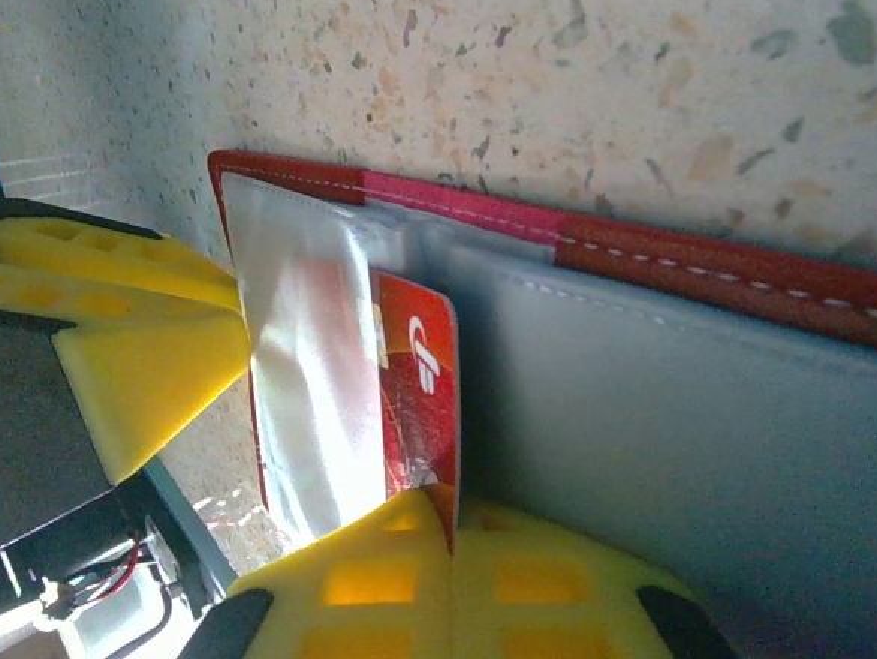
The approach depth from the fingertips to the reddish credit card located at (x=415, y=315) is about 0.5 cm.
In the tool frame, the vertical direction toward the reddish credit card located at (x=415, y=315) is up.
